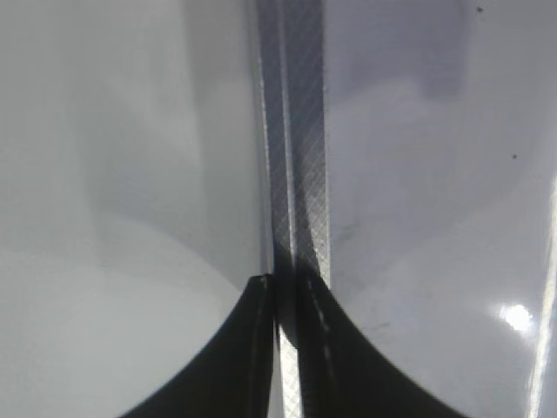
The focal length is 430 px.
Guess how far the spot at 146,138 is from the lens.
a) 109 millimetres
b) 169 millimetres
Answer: a
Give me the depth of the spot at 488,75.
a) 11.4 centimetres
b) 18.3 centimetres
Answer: a
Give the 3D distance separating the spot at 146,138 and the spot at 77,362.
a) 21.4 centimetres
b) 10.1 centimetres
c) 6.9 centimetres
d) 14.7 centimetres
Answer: c
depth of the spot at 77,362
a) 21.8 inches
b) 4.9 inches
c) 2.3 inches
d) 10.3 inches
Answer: b
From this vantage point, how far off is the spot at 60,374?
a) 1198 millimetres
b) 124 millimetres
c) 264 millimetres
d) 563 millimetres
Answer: b
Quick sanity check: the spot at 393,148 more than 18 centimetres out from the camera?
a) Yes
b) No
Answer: b
